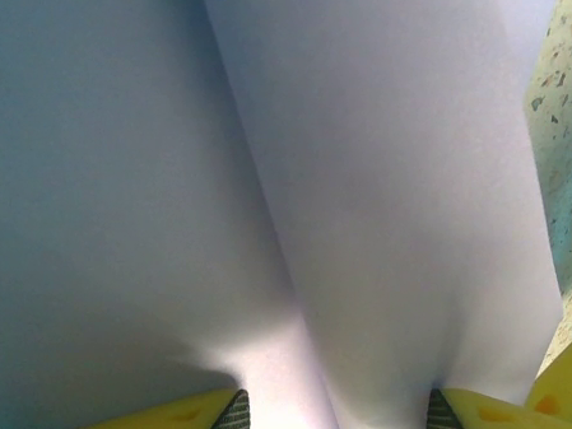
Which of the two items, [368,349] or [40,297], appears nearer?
[40,297]

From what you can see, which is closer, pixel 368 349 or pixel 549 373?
pixel 368 349

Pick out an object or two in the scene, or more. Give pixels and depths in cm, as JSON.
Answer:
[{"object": "paper", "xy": [342, 154], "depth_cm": 6.7}]

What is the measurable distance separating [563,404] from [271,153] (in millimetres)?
89

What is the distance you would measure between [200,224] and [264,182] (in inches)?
0.44

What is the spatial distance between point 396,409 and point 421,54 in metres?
0.063

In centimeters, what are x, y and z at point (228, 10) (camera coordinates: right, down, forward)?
(-0.7, -2.4, 5.9)

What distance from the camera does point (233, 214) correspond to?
7.5cm

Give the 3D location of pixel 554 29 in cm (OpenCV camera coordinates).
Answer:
(5.8, -4.0, 10.3)

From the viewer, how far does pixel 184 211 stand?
0.070m

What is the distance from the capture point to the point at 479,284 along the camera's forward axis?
0.265 feet

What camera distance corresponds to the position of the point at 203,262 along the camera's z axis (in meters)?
0.075

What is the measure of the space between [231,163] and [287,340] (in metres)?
0.039

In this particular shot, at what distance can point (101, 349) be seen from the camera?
7.1cm

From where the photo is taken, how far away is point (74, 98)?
0.185ft

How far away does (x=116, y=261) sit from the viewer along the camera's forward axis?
0.220 feet

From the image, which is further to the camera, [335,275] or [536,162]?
[536,162]

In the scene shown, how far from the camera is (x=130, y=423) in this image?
0.075m
